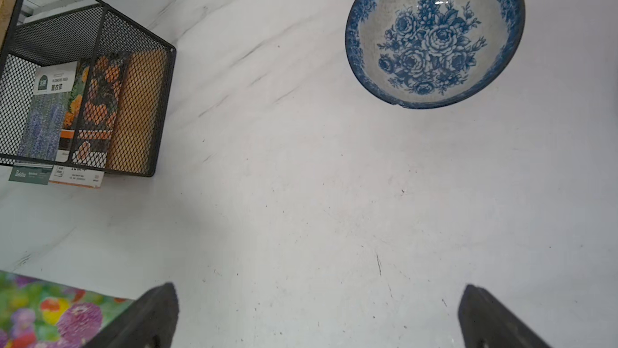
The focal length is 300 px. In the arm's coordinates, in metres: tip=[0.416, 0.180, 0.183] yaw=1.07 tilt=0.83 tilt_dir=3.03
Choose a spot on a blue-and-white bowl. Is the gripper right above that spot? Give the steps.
Blue-and-white bowl: at (438, 13)
Going straight down, the gripper lands at: (400, 259)
Offset right in the image ≈ 0.047 m
Offset up in the image ≈ 0.185 m
Image right, in the arm's axes = (cos(yaw), sin(yaw)) = (cos(1.07), sin(1.07)) = (0.480, 0.877)
Image up, in the arm's axes = (-sin(yaw), cos(yaw)) = (-0.877, 0.480)
Move = offset right × image right + offset up × image up = 0.047 × (0.480, 0.877) + 0.185 × (-0.877, 0.480) = (-0.140, 0.130) m
Target = tip + move = (0.416, 0.180) + (-0.140, 0.130) = (0.276, 0.310) m
Distance to move = √((-0.140)² + 0.130²) = 0.191 m
Lined up (within 0.02 m)? 0.191 ≥ 0.02, so no
